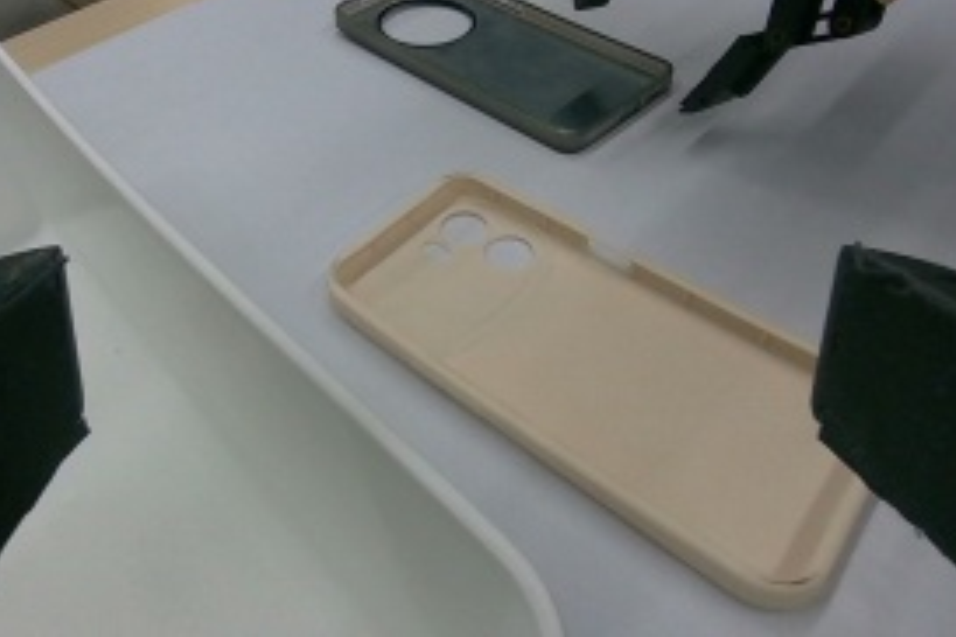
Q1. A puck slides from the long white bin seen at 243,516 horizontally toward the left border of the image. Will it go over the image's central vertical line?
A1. no

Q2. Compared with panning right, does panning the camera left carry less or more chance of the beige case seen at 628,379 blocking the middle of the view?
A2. less

